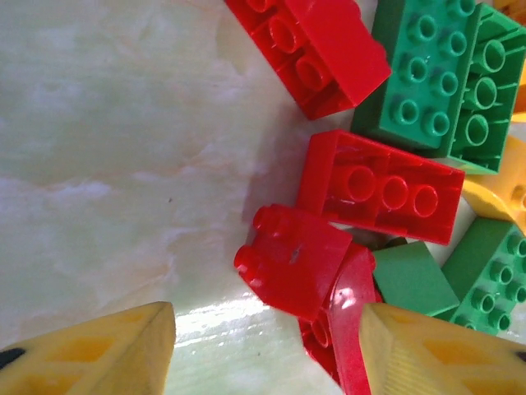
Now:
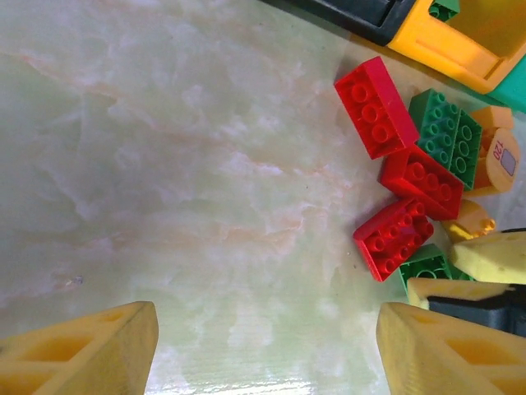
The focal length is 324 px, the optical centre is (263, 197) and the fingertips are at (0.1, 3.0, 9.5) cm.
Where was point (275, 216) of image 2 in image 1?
[113, 270]
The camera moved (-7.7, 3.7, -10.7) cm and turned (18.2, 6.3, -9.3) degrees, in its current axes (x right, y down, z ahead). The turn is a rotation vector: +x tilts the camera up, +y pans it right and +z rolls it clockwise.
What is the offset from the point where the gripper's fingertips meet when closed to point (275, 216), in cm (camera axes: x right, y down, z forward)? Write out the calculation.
Match in image 1: (113, 270)
Lens distortion: small
Corrected for the turn = (113, 270) rotated by (-18.2, -6.3, 9.3) degrees = (23, 364)
Parallax in x = 23 - 275 = -252 px
Pixels from centre = 23 - 263 = -240 px
Depth = (focal length × move right - pixels from centre × move ahead) / parallax = (324 × (-7.7) - (-240) × (-10.7)) / (-252) = (-2494.8 - 2568) / (-252) = -5062.8 / (-252) = 20.1 cm
Right of the camera = (x - centre x) × depth / focal length = (275 - 263) × 20.1 / 324 = 0.7 cm
Down from the camera = (y - centre y) × depth / focal length = (216 - 197) × 20.1 / 324 = 1.2 cm
From the fingertips = (right, down, depth) - fingertips = (0.7, 1.2, 20.1) - (0.1, 3.0, 9.5) = (0.6, -1.8, 10.6) cm
Would the fingertips close on that exact spot? no
